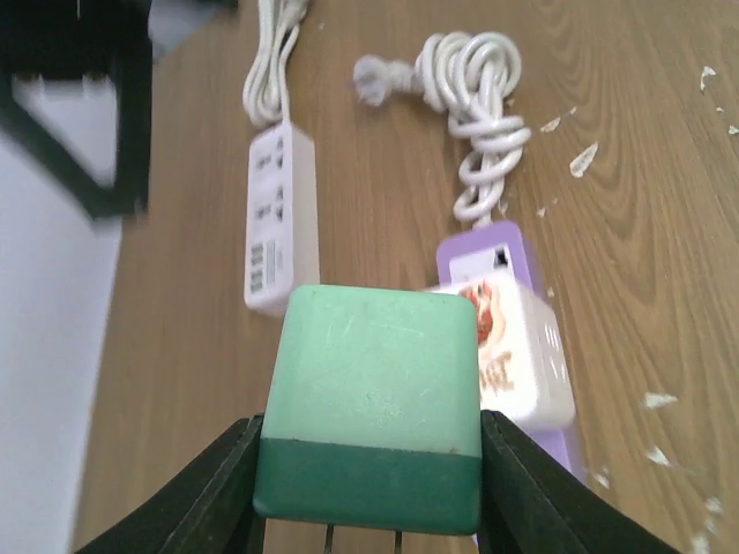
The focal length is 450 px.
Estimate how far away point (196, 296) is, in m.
0.421
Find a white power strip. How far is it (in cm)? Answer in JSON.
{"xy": [278, 212], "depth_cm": 34.7}
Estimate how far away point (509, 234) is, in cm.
23.9
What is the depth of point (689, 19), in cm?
25.4
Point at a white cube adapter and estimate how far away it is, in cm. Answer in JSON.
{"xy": [514, 347], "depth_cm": 15.8}
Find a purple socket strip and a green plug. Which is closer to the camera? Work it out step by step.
Purple socket strip: pixel (491, 257), depth ≈ 24.1 cm
Green plug: pixel (370, 404), depth ≈ 8.4 cm
Compare the depths: 8.4 < 24.1
Closer to the camera: green plug
